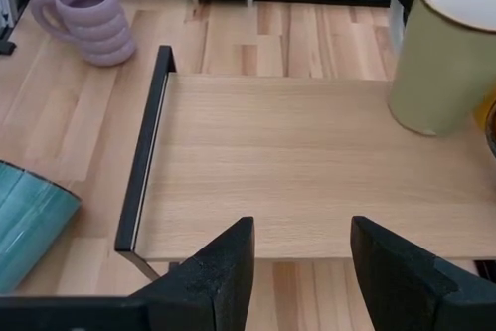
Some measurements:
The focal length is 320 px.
**Question:** Laying a cloth over one half of the frame, right or left, which half leaves the ribbed teal ceramic mug at 18,209 uncovered?
**Answer:** right

**Question:** Sideways bump of the ribbed teal ceramic mug at 18,209 with the gripper: trailing edge is right or left, camera view?
**Answer:** right

